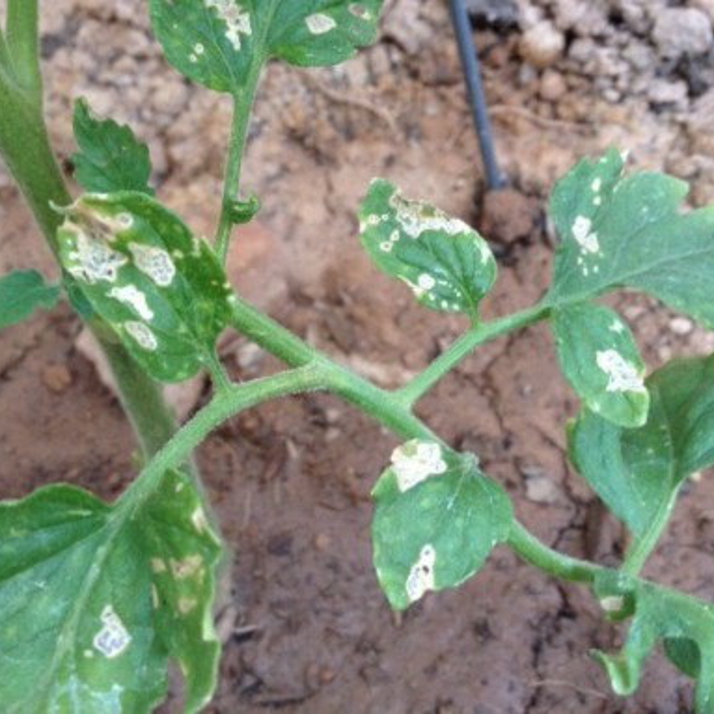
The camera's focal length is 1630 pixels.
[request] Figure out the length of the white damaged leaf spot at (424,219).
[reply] 1.7 centimeters
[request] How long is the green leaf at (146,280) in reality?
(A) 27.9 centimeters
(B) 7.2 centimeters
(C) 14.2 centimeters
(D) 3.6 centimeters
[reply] (D)
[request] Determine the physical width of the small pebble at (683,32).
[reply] 1.4 centimeters
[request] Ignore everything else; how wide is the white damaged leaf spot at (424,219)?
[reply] 0.7 centimeters
